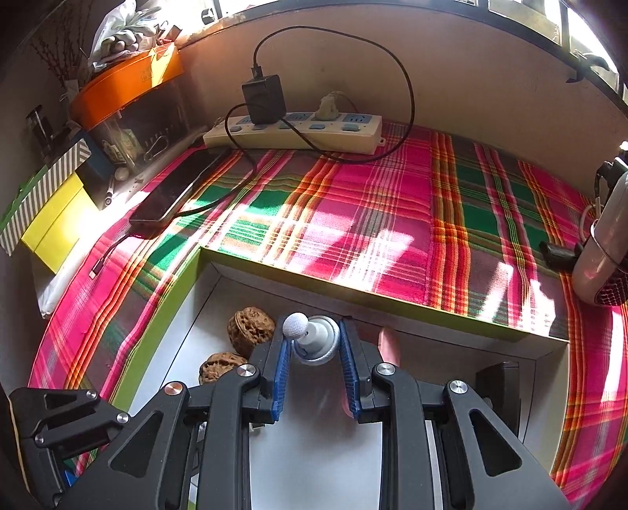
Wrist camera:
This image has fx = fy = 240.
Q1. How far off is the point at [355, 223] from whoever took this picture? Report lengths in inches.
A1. around 7.4 in

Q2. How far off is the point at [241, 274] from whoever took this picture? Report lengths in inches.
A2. around 5.9 in

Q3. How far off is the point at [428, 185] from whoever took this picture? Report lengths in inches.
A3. around 8.3 in

